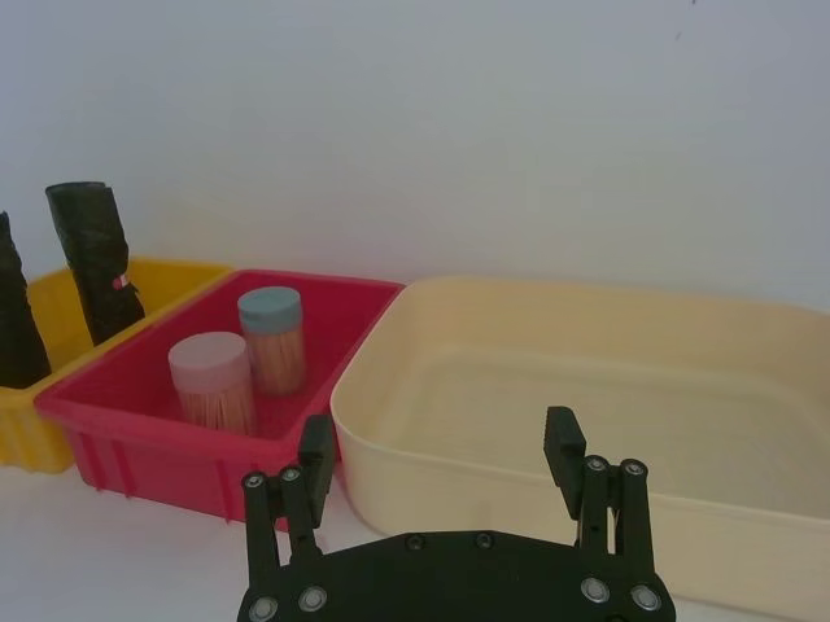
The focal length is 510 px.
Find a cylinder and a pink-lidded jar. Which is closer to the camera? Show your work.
Cylinder: pixel (269, 310), depth ≈ 39.8 cm
Pink-lidded jar: pixel (209, 362), depth ≈ 32.9 cm
Depths: 32.9 < 39.8
Closer to the camera: pink-lidded jar
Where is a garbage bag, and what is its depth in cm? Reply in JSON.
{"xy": [84, 213], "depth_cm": 42.1}
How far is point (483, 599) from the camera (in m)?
0.101
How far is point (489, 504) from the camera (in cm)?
25.0
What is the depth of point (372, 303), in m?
0.484
